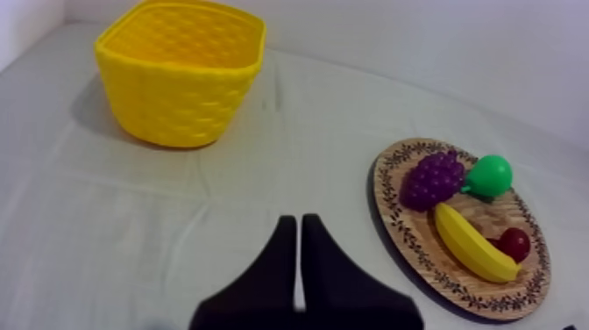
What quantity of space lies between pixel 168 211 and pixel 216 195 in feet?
0.185

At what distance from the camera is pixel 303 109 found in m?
0.530

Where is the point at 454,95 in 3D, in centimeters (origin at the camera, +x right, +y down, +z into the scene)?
(39.2, -17.6, 75.2)

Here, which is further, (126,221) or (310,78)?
(310,78)

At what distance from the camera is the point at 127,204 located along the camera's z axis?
314 millimetres

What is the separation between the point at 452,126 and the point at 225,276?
0.555m

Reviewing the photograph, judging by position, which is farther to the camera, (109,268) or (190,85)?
(190,85)

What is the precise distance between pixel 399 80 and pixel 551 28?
0.453 meters

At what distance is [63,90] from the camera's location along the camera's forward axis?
1.362ft

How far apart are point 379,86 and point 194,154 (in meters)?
0.439

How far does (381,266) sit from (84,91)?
0.465 meters

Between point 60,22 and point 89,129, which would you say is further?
point 60,22

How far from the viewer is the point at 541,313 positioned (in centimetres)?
32.8

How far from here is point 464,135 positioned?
632mm

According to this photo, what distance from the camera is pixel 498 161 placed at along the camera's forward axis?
46.6 centimetres

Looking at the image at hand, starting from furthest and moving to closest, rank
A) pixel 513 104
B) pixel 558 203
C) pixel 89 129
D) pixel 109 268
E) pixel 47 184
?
pixel 513 104 → pixel 558 203 → pixel 89 129 → pixel 47 184 → pixel 109 268

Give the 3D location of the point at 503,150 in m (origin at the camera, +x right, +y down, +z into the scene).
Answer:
(0.461, -0.037, 0.645)

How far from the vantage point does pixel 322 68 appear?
0.666 meters

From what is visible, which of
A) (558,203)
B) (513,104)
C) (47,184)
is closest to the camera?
(47,184)

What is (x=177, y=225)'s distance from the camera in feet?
1.031

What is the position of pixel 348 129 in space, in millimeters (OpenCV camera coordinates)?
(84, -58, 520)

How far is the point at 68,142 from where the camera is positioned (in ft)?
1.140

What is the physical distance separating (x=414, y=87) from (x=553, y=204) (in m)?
0.409
